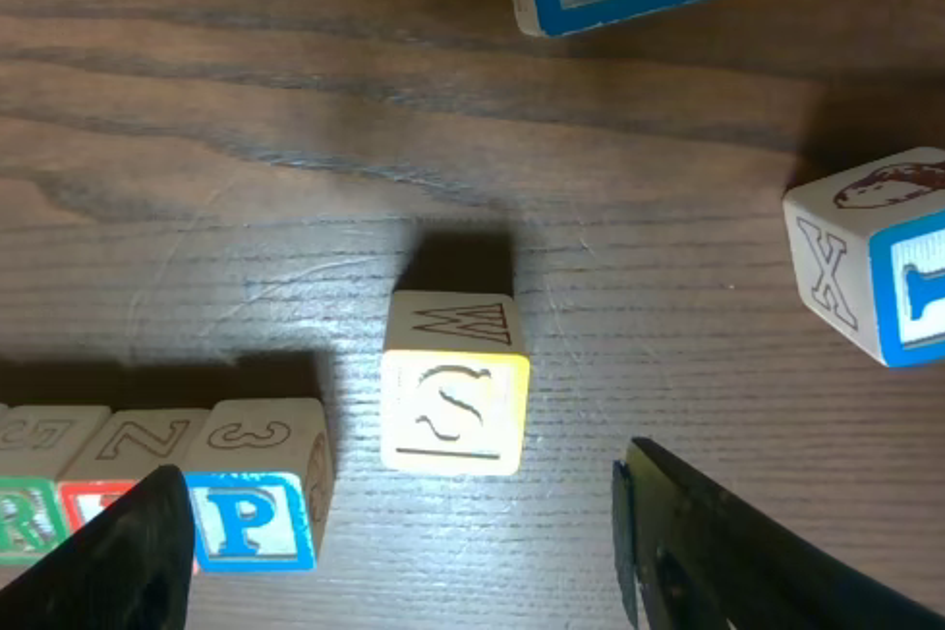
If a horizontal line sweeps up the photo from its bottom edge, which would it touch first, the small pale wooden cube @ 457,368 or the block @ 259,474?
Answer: the block
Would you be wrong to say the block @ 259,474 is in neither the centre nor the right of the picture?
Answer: no
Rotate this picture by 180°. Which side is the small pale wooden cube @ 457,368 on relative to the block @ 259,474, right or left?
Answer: left
